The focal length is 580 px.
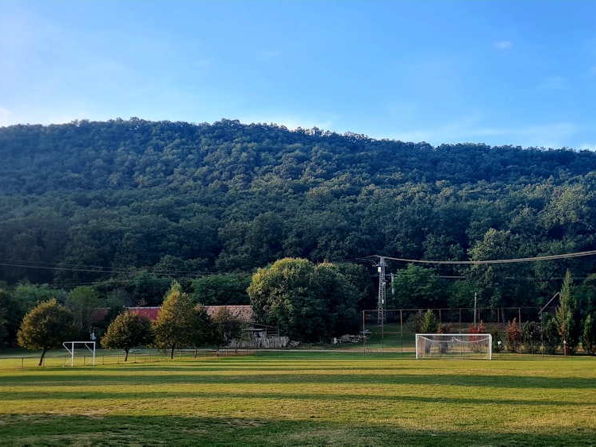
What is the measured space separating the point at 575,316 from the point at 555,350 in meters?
5.04

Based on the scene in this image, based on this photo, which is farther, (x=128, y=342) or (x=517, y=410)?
(x=128, y=342)

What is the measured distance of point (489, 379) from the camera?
2560 cm

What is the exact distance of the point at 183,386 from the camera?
2331cm

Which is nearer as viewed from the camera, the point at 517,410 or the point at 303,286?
the point at 517,410

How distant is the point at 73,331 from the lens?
43049mm

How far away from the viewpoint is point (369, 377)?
87.5ft

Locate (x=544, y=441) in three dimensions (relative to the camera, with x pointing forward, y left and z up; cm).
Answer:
(1208, -510, -451)

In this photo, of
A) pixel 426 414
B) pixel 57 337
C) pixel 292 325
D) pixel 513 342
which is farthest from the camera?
pixel 292 325

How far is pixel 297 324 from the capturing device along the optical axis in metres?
70.2

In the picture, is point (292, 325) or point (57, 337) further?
point (292, 325)

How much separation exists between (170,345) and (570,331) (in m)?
33.6

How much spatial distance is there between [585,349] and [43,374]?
42.2 metres

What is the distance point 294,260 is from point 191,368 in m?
41.8

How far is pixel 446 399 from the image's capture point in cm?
1844

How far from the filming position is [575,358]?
4432 cm

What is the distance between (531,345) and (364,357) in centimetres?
1580

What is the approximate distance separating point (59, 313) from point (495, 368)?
29842 millimetres

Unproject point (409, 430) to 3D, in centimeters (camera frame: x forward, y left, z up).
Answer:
(1327, -254, -470)

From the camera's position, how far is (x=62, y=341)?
4186 cm

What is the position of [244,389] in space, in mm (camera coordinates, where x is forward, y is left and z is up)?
(21887, 2019, -6215)

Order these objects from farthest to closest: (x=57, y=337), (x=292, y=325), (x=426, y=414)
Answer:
(x=292, y=325) → (x=57, y=337) → (x=426, y=414)

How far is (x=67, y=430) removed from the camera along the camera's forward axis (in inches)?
522
